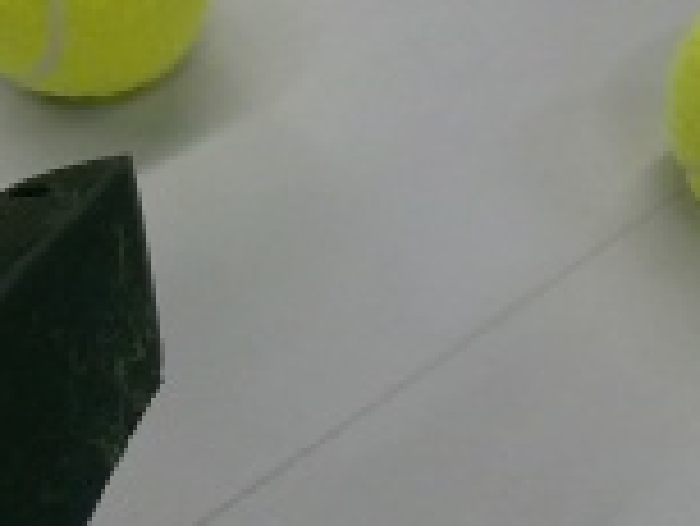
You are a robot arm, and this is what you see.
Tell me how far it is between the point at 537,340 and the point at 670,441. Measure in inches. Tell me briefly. About 1.4 inches apart.
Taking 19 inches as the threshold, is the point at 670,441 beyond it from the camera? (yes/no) No
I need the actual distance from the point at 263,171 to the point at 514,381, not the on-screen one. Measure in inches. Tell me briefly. Estimated: 3.2 inches.
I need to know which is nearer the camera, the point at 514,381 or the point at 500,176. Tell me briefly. The closer one is the point at 514,381.
